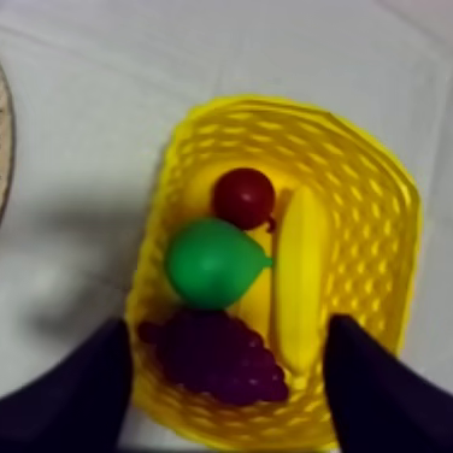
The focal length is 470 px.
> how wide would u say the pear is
0.06 meters
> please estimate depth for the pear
0.31 meters
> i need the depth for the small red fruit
0.33 meters
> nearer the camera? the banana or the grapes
The grapes
